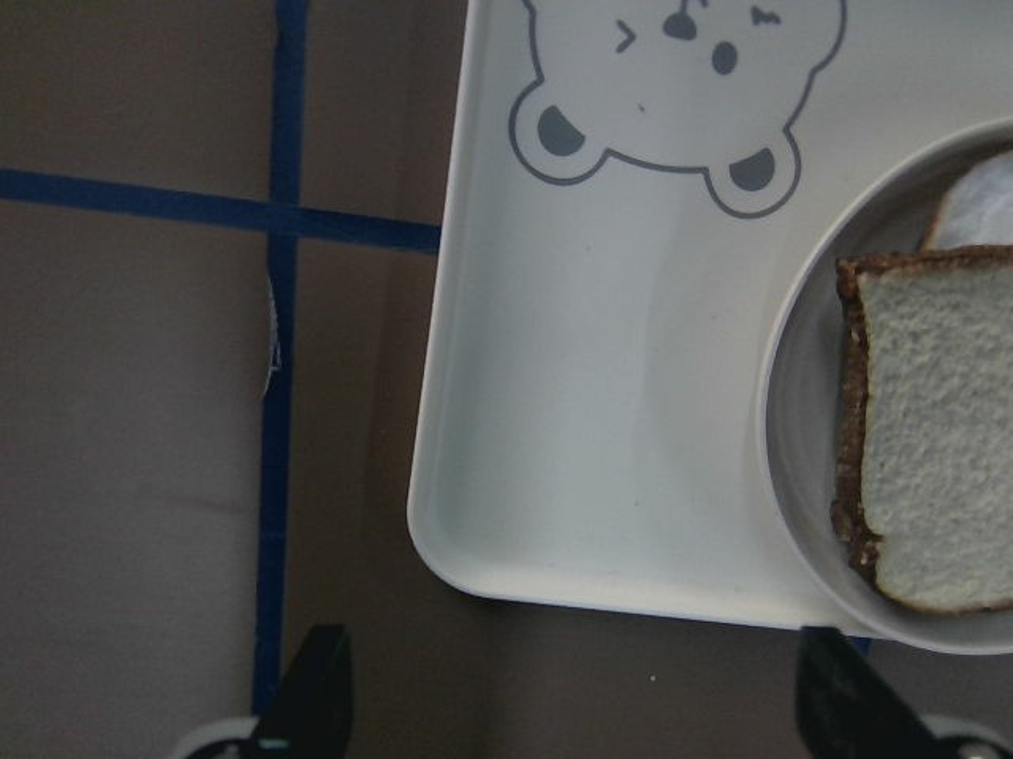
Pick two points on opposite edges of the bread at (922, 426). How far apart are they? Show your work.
True size ≈ 13.0 cm
Edges: (922, 252), (922, 611)
Apparent size = 611 − 252 = 359 px
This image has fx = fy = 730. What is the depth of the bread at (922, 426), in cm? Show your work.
Depth = focal length × true size ÷ apparent size = 730 × 13.0 ÷ 359 = 26.4 cm
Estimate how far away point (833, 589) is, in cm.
26.9
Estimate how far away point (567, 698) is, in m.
0.298
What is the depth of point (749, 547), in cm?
29.0
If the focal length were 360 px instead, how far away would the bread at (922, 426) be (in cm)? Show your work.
Depth = focal length × true size ÷ apparent size = 360 × 13.0 ÷ 359 = 13.0 cm
